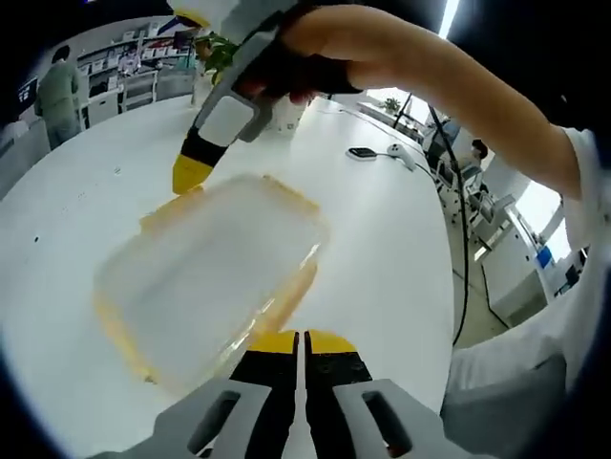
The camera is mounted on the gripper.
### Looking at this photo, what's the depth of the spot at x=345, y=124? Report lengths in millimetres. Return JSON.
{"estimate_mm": 788}

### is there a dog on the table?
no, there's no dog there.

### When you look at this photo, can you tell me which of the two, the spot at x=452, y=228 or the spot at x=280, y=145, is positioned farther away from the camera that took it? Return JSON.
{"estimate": "spot at x=452, y=228"}

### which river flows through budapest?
the danube

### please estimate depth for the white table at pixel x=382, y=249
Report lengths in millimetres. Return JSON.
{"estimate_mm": 277}

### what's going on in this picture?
a gripper with yellow tips is over a white table with a clear, yellow-edged container on it, while someone's arm holds a similar yellow-tipped tool and people are in the room behind.

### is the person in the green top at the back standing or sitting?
the person in the green top is standing.

